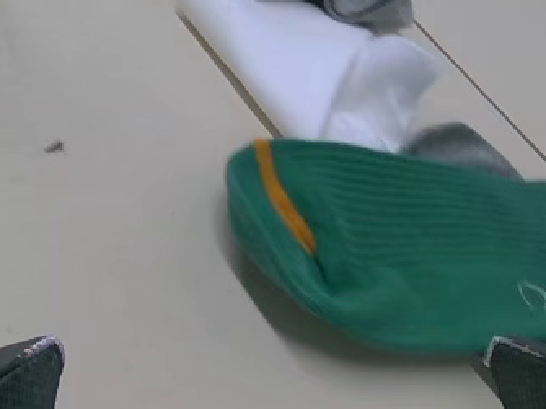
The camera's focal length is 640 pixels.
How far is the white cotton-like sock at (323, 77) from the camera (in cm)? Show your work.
Real size ≈ 9.4 cm
Opposite edges: (185, 17), (409, 115)
Size in pixels = sqrt((409 - 185)^2 + (115 - 17)^2) = 244 px
Depth = focal length * real size / size in pixels = 640 * 9.4 / 244 = 24.7 cm
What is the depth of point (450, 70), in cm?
30.2
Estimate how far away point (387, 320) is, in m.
0.177
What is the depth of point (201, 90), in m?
0.225
